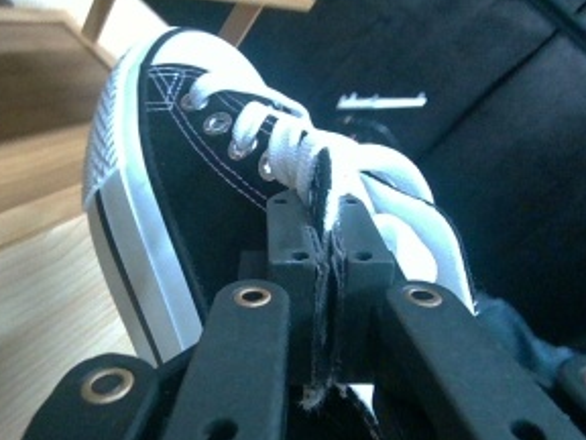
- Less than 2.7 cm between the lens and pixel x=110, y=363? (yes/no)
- no
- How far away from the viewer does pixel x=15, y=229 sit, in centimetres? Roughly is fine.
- 27 cm
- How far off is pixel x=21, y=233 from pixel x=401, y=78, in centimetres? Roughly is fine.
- 114 cm
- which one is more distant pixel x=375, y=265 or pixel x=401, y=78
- pixel x=401, y=78
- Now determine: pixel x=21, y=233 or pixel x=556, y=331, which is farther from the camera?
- pixel x=556, y=331
